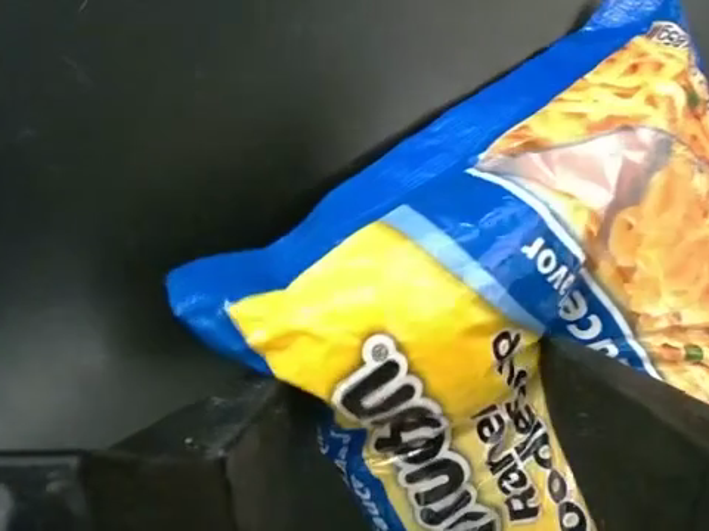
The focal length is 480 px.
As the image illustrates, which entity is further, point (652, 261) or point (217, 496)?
point (652, 261)

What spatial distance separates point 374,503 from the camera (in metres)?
0.094

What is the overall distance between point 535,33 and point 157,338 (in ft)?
0.378

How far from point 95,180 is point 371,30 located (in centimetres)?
6.9

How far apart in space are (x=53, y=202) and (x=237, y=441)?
3.06 inches

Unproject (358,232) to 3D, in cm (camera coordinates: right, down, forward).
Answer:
(0.1, -0.6, 8.0)

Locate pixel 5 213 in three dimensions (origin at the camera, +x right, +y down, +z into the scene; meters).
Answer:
(-0.075, -0.011, 0.108)

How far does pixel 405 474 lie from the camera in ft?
0.292

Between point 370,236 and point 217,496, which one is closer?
point 217,496

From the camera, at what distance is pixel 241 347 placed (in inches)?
3.08

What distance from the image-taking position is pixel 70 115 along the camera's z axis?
10.5 cm

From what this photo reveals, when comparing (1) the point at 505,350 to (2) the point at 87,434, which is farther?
(2) the point at 87,434

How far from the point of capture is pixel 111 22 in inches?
3.98

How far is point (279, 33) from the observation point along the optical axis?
0.105m

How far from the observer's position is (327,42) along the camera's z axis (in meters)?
0.106

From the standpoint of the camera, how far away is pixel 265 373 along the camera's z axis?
84 millimetres

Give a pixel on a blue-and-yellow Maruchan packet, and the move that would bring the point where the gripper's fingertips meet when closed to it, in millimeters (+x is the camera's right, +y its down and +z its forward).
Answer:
(501, 280), offset (6, -18, -31)

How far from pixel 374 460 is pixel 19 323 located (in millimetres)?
87
